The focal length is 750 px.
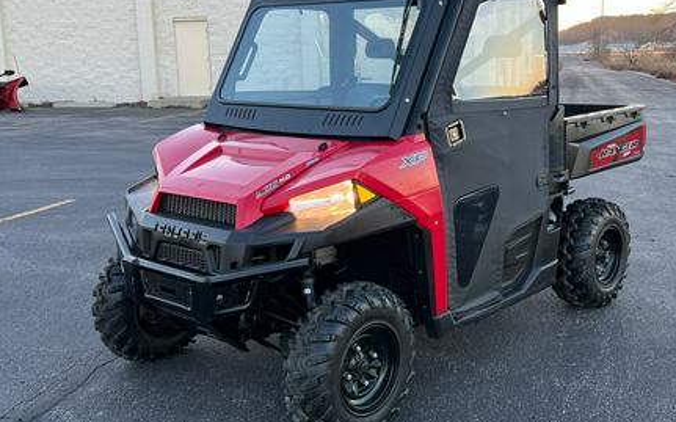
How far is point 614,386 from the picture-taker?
4.05 meters

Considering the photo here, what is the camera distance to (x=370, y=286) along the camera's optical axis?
3.56m

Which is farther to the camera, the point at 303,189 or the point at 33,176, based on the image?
the point at 33,176

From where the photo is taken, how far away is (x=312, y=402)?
3.32m

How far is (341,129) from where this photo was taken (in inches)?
148

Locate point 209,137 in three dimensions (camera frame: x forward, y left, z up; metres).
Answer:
(4.30, 0.72, 0.41)

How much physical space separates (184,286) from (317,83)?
1.32m

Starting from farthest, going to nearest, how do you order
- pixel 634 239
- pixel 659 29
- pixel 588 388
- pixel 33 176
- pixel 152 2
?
pixel 659 29
pixel 152 2
pixel 33 176
pixel 634 239
pixel 588 388

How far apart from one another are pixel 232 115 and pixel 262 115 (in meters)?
0.26

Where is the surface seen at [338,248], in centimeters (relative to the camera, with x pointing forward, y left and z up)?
(379, 0, -19)

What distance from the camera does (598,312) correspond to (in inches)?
204

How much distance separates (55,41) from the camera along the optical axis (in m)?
24.9

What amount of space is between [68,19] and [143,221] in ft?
75.8

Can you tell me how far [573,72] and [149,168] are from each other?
1421 inches

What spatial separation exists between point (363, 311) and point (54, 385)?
2.04m

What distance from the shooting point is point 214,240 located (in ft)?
11.0

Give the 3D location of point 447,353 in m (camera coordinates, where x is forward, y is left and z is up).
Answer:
(4.57, -0.67, -0.87)

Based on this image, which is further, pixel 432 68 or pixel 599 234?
pixel 599 234

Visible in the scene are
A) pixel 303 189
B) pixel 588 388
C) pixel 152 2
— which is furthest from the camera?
pixel 152 2

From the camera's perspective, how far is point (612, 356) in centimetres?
445

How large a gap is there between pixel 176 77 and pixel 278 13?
20.8m

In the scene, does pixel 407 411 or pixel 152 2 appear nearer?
pixel 407 411

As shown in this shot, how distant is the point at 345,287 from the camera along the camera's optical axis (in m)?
3.51
